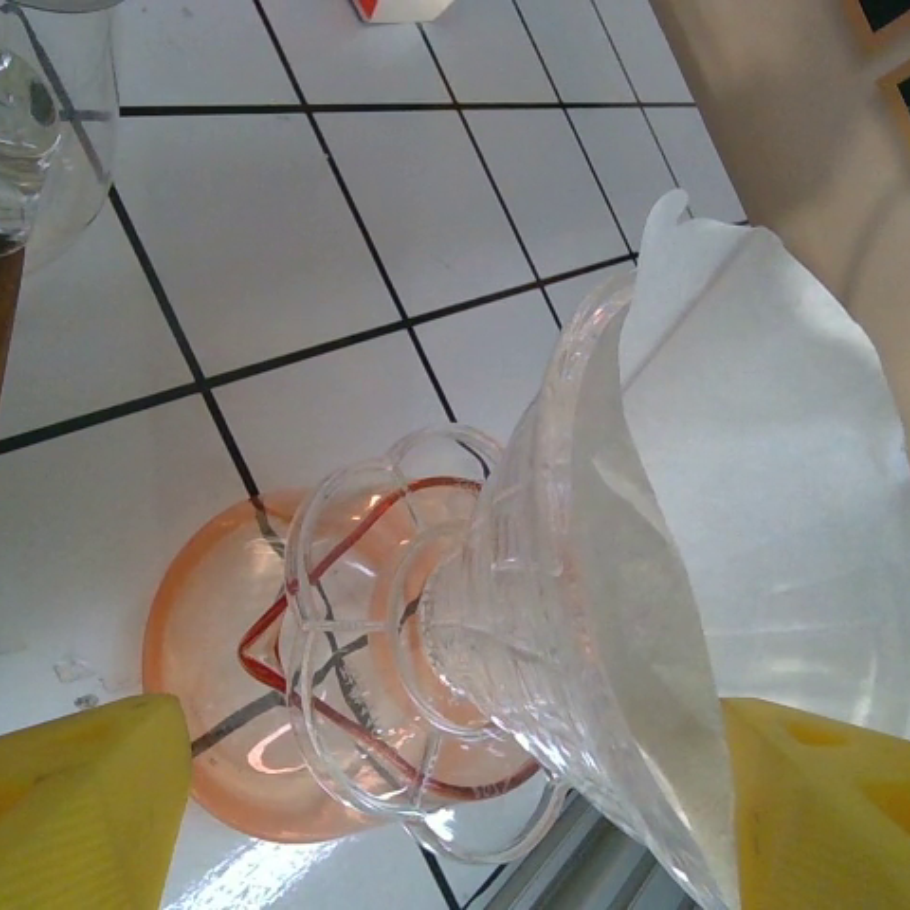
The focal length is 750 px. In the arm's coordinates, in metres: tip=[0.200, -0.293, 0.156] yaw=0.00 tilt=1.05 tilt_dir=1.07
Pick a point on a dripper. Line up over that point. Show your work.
Dripper: pixel (571, 626)
Where the gripper would land: (445, 732)
Error right in the picture ~ 0.002 m
Error up in the picture ~ 0.011 m
Picture right, in the arm's axes = (cos(yaw), sin(yaw)) = (cos(0.00), sin(0.00)) = (1.000, 0.000)
Picture up, in the arm's axes = (-sin(yaw), cos(yaw)) = (0.000, 1.000)
Move = error right * picture right + error up * picture up = 0.002 * (1.000, 0.000) + 0.011 * (0.000, 1.000) = (0.002, 0.011) m
Goal = tip + move = (0.200, -0.293) + (0.002, 0.011) = (0.202, -0.282) m
Length of the move = sqrt(0.002**2 + 0.011**2) = 0.011 m
Lined up before moving (within 0.02 m)? 0.011 < 0.02, so yes
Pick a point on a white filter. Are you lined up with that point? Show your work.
White filter: pixel (780, 474)
Where the gripper would land: (445, 732)
Error right in the picture ~ 0.076 m
Error up in the picture ~ 0.051 m
Picture right, in the arm's axes = (cos(yaw), sin(yaw)) = (cos(0.00), sin(0.00)) = (1.000, 0.000)
Picture up, in the arm's axes = (-sin(yaw), cos(yaw)) = (0.000, 1.000)
Move = error right * picture right + error up * picture up = 0.076 * (1.000, 0.000) + 0.051 * (0.000, 1.000) = (0.076, 0.051) m
Goal = tip + move = (0.200, -0.293) + (0.076, 0.051) = (0.276, -0.242) m
Length of the move = sqrt(0.076**2 + 0.051**2) = 0.092 m
Lined up (within 0.02 m)? 0.092 >= 0.02, so no
